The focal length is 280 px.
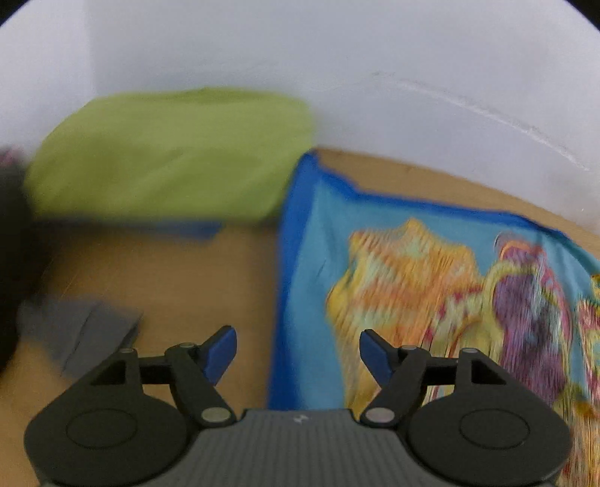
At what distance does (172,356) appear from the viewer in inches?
3.44

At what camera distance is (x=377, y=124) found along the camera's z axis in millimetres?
482

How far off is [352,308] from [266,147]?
0.239 metres

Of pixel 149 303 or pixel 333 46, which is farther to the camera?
pixel 333 46

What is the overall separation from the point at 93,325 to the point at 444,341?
14.07 inches

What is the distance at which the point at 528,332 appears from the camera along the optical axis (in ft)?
0.841

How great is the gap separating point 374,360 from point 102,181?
1.167ft

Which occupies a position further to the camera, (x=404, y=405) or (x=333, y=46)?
(x=333, y=46)

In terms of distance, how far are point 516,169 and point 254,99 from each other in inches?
22.51

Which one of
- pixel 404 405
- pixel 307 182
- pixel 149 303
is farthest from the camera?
pixel 307 182

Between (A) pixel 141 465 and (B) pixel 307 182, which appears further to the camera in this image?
(B) pixel 307 182

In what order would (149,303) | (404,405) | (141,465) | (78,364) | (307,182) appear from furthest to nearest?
(307,182), (149,303), (78,364), (404,405), (141,465)

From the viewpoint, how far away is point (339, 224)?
36.6cm

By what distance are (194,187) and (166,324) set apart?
0.172 meters

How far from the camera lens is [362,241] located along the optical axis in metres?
0.347

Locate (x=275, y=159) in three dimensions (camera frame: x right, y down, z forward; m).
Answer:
(-0.034, -0.141, 0.358)

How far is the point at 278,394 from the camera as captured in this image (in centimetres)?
21.2

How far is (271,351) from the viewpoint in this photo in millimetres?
244

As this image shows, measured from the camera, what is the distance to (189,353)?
0.092 meters

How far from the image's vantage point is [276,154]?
36.0cm

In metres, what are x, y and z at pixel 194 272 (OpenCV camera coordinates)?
(-0.118, 0.010, 0.295)

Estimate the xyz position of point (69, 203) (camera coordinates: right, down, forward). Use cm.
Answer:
(-29.8, -7.8, 26.4)

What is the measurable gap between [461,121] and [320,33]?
314 millimetres
